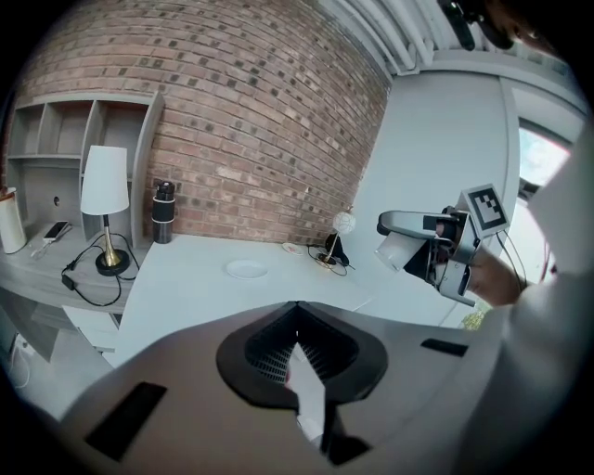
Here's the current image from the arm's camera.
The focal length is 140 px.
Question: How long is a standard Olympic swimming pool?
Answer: An Olympic swimming pool is 50 metres long.

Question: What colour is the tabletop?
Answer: The tabletop is white.

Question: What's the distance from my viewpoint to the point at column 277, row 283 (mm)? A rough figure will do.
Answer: About 563 mm from the camera.

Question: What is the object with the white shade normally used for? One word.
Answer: Lighting

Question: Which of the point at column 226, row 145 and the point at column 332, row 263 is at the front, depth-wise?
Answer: It's the point at column 226, row 145.

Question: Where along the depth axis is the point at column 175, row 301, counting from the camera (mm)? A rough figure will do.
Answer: 297 mm, roughly.

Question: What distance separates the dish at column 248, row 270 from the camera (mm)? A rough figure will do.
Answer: It's 560 mm away.

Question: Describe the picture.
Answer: A fisheye view from a gripper shows a white table and a grey desk with a lamp against a brick wall, with another gripper device held up on the right.

